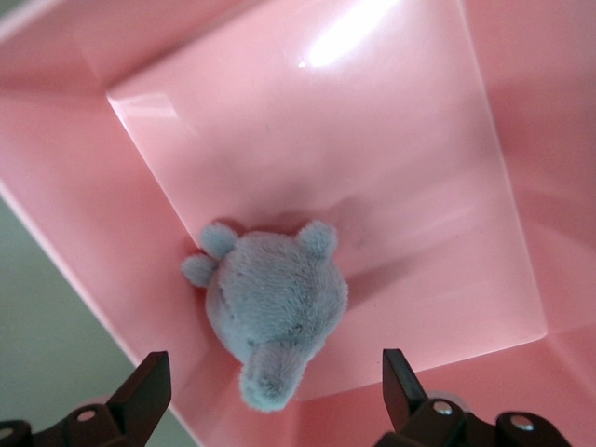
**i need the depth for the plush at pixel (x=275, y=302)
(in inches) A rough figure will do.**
8

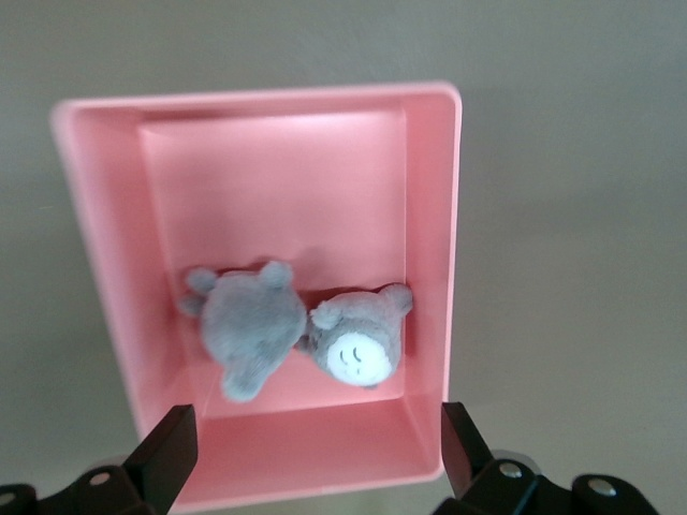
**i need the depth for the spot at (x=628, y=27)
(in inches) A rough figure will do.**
13

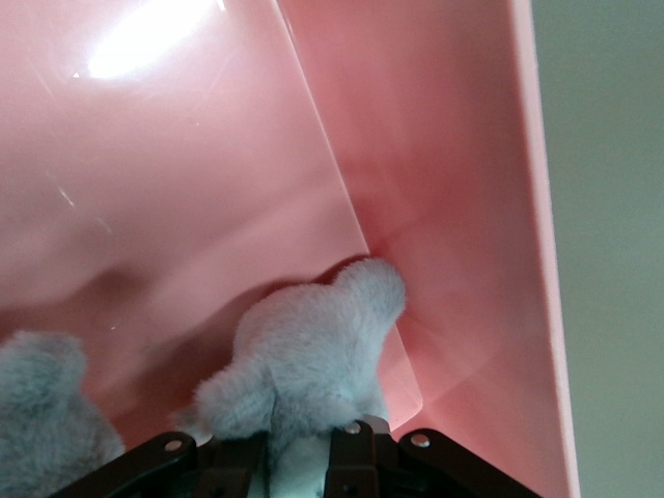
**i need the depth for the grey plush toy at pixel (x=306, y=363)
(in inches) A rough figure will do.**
5

